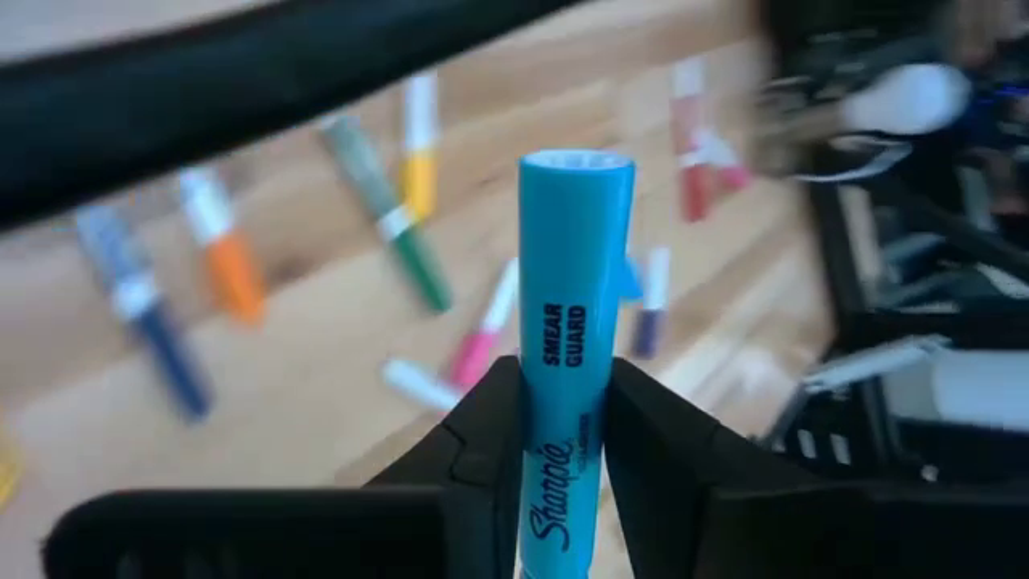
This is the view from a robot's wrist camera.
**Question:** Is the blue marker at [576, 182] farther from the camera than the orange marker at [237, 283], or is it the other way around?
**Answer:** the orange marker

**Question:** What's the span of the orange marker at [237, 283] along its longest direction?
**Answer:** 6.5 centimeters

